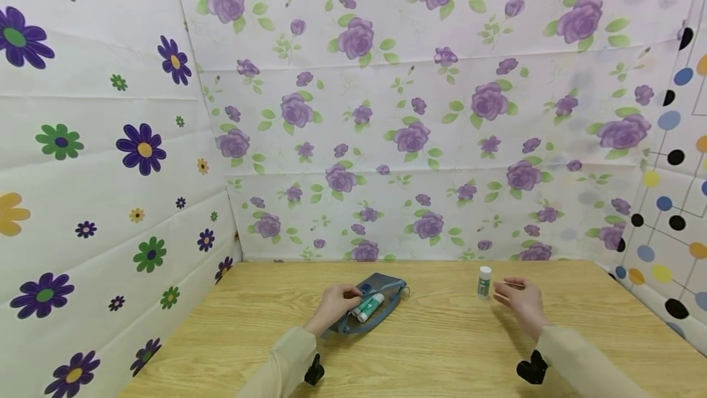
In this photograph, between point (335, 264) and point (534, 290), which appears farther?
point (335, 264)

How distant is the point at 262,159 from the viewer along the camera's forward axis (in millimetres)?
706

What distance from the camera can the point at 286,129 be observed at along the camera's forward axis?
68.1cm

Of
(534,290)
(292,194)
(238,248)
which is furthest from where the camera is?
(238,248)

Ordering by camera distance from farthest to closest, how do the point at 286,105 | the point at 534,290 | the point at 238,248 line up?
the point at 238,248 > the point at 286,105 > the point at 534,290

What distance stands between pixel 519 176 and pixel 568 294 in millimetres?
314

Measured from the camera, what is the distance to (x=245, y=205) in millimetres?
756

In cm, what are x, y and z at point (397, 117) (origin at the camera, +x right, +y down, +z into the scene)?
(10.1, -22.3, 65.9)

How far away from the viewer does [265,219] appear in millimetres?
771

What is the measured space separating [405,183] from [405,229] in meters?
0.144

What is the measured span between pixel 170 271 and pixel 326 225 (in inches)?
14.64

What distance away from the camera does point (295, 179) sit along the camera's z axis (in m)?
0.720

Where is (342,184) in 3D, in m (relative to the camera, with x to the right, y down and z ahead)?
(-0.035, -0.045, 0.725)

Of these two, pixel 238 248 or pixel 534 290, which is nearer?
pixel 534 290

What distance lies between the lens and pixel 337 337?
0.551m

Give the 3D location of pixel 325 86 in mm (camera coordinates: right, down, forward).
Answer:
(-71, -301, 646)

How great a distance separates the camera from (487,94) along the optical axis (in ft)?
2.016

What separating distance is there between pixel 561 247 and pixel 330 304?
2.067ft

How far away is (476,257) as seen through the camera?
74.6cm

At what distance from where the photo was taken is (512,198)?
69.0 cm

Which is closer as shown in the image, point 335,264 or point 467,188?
point 467,188

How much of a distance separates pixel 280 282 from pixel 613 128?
892 mm

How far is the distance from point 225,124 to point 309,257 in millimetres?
457
